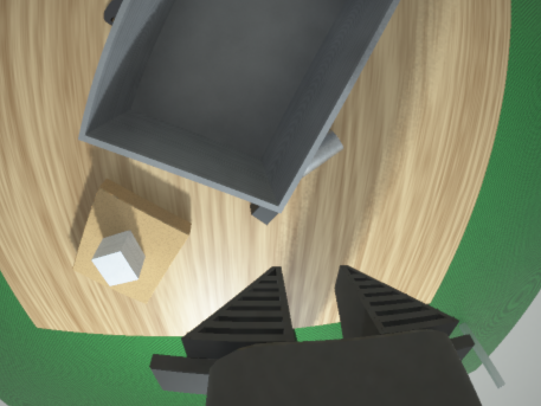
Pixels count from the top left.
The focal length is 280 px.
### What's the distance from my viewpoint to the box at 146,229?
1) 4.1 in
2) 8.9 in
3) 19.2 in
2

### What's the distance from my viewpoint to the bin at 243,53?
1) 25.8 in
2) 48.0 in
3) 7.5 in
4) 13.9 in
3

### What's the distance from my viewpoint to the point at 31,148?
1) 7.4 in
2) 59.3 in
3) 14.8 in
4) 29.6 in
1

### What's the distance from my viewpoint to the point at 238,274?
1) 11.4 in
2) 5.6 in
1

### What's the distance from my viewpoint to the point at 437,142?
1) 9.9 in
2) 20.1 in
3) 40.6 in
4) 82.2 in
1

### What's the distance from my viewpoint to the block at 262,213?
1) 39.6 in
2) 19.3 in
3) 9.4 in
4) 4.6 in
3

